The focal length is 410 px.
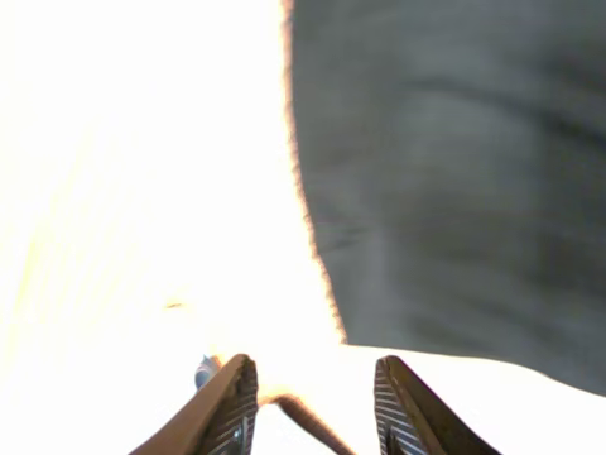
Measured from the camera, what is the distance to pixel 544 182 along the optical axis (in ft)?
0.511

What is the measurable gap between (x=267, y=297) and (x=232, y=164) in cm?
7.2

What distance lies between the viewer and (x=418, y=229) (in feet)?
0.590

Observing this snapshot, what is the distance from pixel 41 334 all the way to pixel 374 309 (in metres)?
0.256

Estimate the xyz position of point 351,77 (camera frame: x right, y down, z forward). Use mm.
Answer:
(21, -63, 172)

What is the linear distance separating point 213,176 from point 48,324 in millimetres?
190

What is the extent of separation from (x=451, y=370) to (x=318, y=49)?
15.9 centimetres

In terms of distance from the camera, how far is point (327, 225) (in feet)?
0.642

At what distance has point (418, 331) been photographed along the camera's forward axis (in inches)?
7.64

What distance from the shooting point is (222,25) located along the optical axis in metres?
0.186

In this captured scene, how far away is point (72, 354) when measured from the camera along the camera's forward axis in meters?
0.300

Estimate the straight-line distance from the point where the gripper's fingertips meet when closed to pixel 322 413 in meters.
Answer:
0.153

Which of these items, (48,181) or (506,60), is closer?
(506,60)

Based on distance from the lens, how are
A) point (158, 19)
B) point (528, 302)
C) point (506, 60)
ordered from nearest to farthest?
1. point (506, 60)
2. point (528, 302)
3. point (158, 19)

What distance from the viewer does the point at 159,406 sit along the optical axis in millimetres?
281

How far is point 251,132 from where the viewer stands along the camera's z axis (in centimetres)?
19.6

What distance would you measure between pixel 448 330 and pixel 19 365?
0.331 meters

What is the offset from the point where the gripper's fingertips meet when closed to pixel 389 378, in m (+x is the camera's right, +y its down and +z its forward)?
(0.015, -0.005, -0.015)

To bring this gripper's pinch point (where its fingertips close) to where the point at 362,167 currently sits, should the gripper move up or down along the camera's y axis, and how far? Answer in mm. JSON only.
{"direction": "up", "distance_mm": 61}

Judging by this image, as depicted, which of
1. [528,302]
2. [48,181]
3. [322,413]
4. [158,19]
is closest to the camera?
[528,302]

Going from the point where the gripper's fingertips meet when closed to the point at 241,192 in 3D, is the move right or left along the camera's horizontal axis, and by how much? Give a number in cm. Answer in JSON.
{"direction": "left", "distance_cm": 3.3}

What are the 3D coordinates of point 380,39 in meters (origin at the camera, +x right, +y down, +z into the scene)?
(0.031, -0.075, 0.163)

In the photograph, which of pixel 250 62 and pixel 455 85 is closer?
pixel 455 85

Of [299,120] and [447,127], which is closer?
[447,127]

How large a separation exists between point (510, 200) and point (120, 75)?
0.651ft

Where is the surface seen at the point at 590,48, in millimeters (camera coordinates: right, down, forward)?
(100, -62, 138)

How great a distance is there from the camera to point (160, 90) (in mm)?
208
